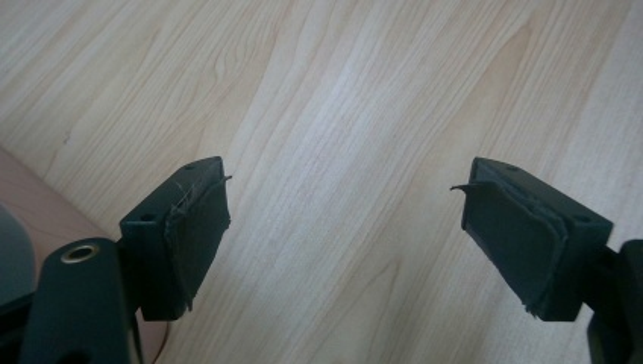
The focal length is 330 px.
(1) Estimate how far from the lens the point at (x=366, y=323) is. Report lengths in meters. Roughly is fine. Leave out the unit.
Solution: 0.14
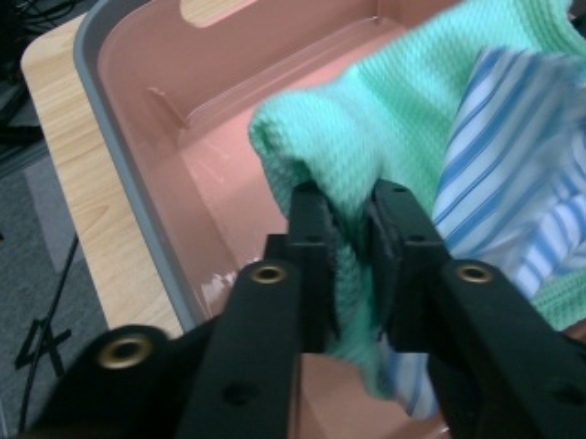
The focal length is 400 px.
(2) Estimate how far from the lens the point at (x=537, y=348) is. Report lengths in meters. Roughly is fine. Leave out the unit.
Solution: 0.05
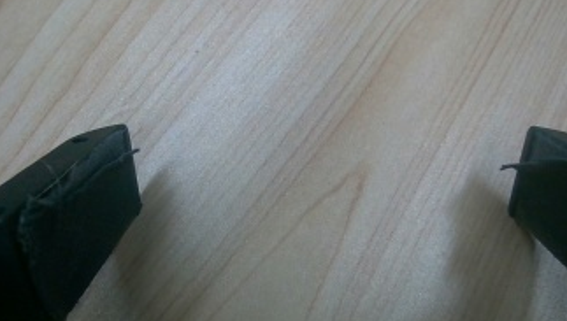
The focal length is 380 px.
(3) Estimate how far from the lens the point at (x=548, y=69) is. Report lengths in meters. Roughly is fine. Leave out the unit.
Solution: 0.11
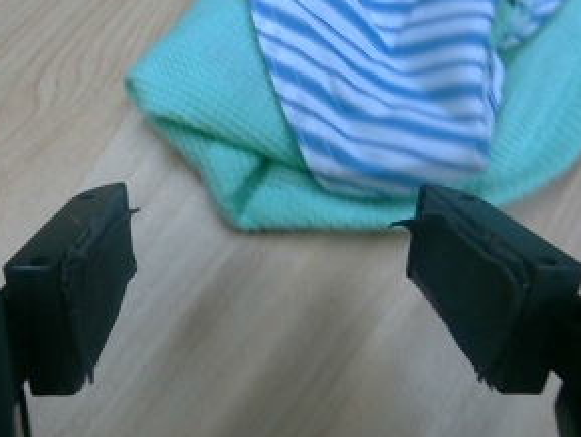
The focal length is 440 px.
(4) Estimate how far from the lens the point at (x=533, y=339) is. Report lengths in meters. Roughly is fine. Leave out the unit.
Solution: 0.07
